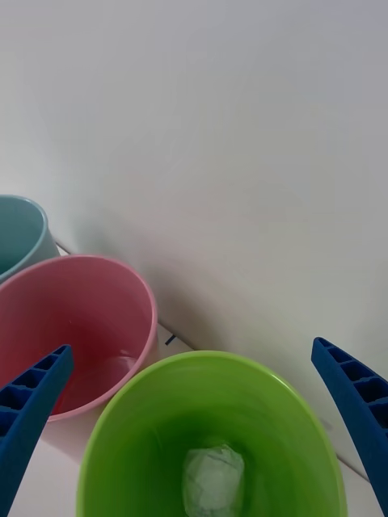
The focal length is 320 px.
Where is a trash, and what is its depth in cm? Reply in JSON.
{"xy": [213, 477], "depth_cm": 32.9}
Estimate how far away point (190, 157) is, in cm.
29.8
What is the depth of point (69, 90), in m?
0.361
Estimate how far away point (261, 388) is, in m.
0.264
